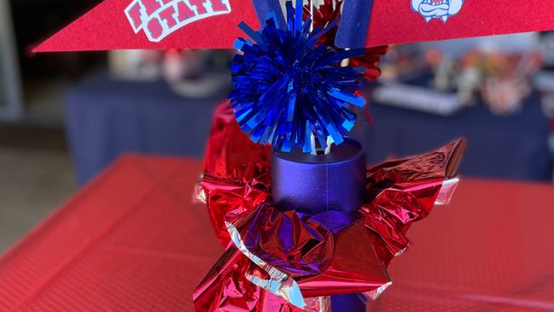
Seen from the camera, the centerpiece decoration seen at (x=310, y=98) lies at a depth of 683 millimeters.
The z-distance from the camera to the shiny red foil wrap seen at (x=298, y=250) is 703 millimeters.
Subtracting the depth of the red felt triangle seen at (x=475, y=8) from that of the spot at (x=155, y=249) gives 297 millimeters.
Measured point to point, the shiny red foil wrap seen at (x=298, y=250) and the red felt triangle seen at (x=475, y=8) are 237 millimeters apart.
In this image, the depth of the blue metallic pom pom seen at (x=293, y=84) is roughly 677 millimeters.
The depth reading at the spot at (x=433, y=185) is 746 millimeters.
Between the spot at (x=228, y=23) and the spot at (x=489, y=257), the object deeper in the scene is the spot at (x=489, y=257).
